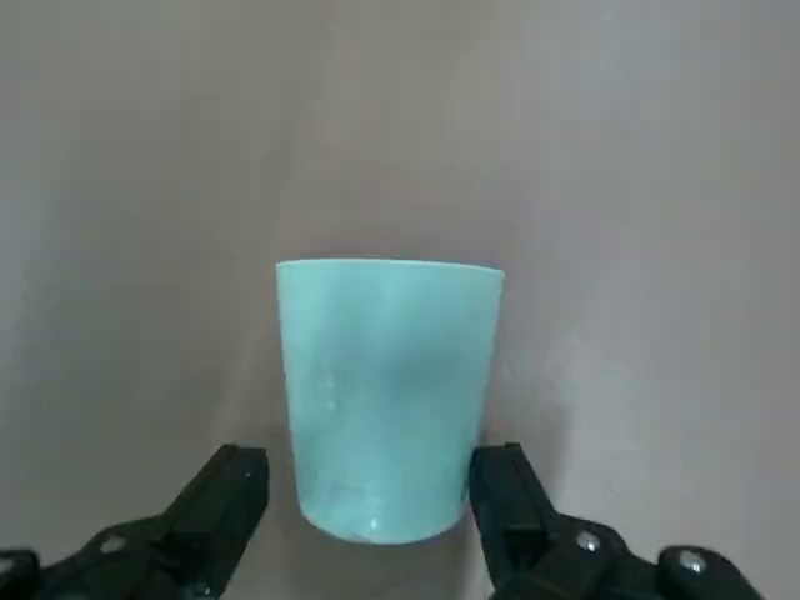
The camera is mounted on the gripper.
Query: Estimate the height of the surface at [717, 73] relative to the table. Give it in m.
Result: 0.000
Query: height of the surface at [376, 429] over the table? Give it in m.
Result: 0.062
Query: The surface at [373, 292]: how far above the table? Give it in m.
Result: 0.070
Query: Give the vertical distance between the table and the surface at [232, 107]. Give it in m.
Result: 0.000
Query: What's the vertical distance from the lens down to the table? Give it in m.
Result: 0.199
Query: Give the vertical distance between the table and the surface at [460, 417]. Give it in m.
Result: 0.052
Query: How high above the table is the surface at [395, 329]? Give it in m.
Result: 0.068
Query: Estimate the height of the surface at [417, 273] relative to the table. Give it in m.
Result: 0.071
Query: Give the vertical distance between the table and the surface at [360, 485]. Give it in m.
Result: 0.059
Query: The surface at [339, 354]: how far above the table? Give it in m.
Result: 0.065
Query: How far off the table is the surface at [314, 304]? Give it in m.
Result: 0.065
